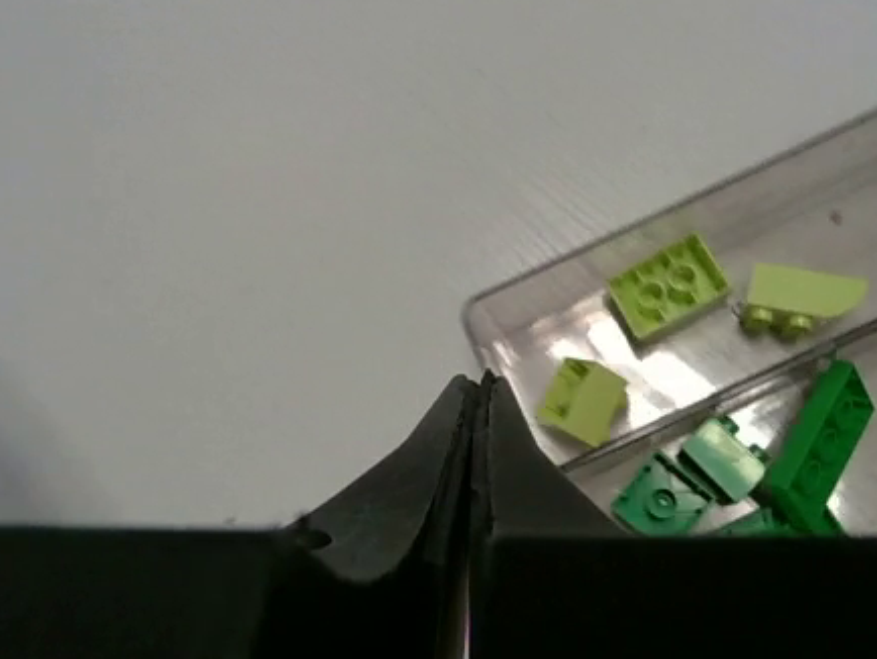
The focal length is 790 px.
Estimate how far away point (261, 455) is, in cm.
38.5
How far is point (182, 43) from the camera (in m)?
0.457
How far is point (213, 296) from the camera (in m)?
0.411
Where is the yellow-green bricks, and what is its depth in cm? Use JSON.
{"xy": [671, 286], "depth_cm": 35.2}
